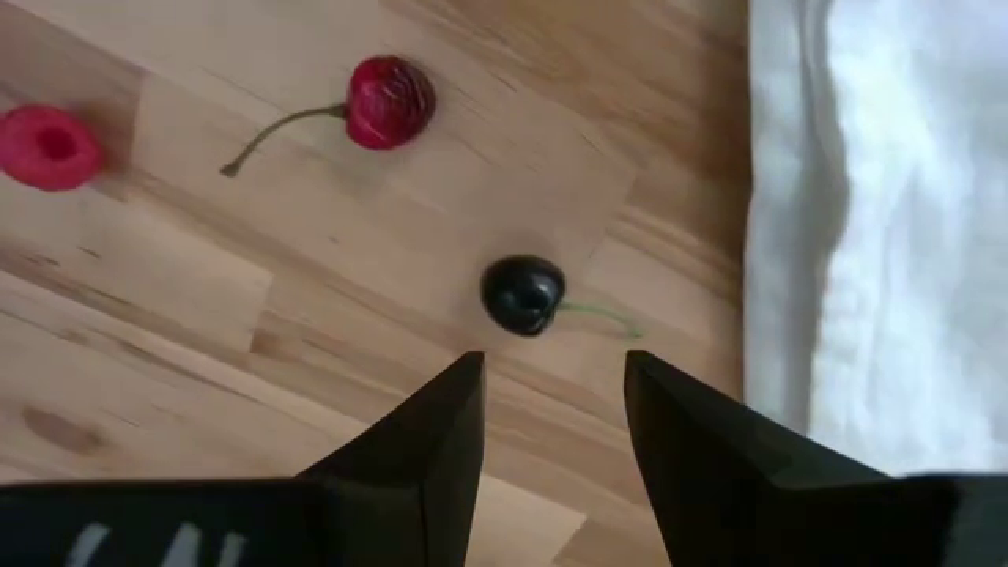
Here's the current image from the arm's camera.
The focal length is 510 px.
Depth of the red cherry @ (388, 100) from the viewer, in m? about 0.127 metres
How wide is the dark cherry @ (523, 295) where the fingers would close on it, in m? about 0.024 metres
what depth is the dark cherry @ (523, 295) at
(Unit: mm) about 145 millimetres
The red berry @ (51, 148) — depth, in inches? about 5.4 inches
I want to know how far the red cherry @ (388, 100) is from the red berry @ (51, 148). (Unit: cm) about 9.4 centimetres
